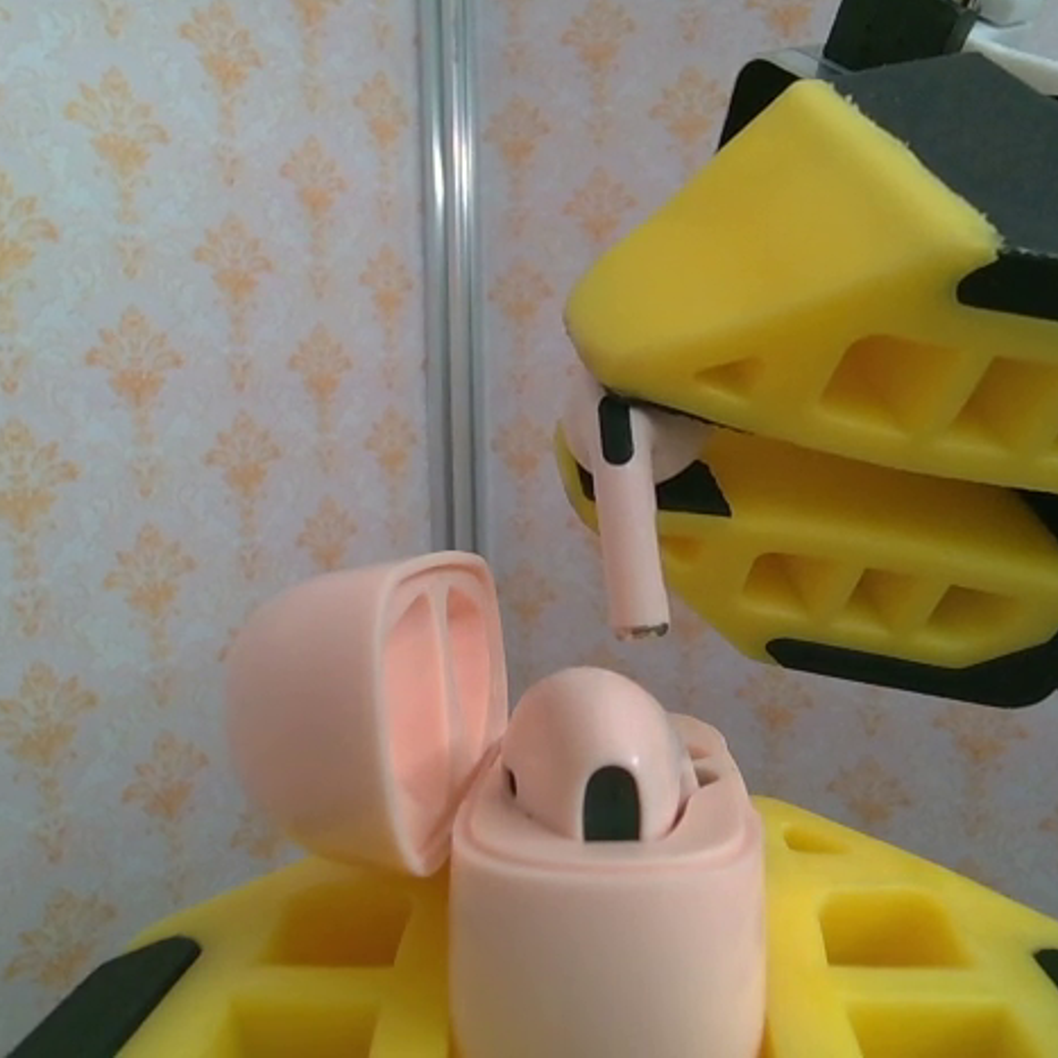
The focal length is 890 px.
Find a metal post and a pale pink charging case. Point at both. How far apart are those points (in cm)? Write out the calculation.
Metal post: pixel (445, 266), depth ≈ 70.5 cm
Pale pink charging case: pixel (608, 889), depth ≈ 5.0 cm
Offset across the image ≈ 25.2 cm
Depth offset = 70.5 - 5.0 = 65.5 cm
Straight-line distance = √(offset across the image² + depth offset²) = √(25.2² + 65.5²) = 70.2 cm
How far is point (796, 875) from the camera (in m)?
0.070
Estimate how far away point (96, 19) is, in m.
0.457
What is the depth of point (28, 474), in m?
0.441
